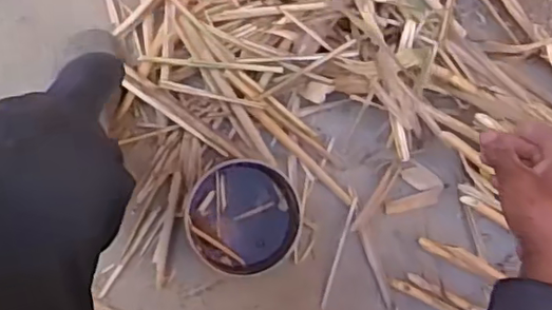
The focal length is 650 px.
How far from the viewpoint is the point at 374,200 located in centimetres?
101.2

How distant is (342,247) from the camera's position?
1.003 metres

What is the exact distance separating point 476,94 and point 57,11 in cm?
62.2

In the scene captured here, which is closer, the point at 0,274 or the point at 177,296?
the point at 0,274

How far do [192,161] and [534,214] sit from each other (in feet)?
1.742

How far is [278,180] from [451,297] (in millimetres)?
331

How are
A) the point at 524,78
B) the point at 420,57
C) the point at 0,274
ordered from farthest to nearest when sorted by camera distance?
1. the point at 524,78
2. the point at 420,57
3. the point at 0,274

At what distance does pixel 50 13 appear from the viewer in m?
0.940

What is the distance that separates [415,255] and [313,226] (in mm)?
175

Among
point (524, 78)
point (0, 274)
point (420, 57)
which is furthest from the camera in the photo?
point (524, 78)

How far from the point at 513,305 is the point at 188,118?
0.542m

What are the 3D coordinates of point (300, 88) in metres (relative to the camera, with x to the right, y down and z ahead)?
(0.036, -0.100, 0.967)

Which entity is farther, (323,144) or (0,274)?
(323,144)

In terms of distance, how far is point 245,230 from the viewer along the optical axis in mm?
941

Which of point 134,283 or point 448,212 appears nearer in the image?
point 134,283

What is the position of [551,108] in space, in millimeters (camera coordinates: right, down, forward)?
(427, -73, 996)

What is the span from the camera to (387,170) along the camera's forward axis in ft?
3.328

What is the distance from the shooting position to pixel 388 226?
1021 millimetres

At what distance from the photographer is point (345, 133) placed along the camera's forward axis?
99.4 cm

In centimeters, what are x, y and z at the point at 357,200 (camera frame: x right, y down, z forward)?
(12.7, 7.1, 100.3)

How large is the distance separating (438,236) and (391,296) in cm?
12.8

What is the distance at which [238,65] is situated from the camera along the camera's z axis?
0.931m

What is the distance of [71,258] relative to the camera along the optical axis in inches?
18.08
